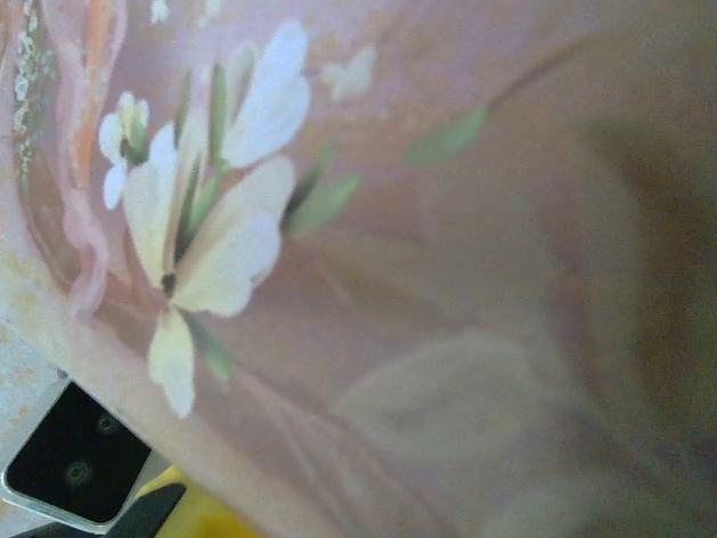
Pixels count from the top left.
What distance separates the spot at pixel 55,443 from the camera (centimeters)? Its depth is about 14.9 centimeters.
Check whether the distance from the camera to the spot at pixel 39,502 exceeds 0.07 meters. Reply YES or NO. YES
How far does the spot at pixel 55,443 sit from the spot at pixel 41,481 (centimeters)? Around 1.1 centimeters, point to point.
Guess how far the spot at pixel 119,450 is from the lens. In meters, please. It's about 0.162 meters away.
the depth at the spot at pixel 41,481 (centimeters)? That's 14.4 centimeters.
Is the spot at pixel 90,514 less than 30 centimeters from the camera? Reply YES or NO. YES
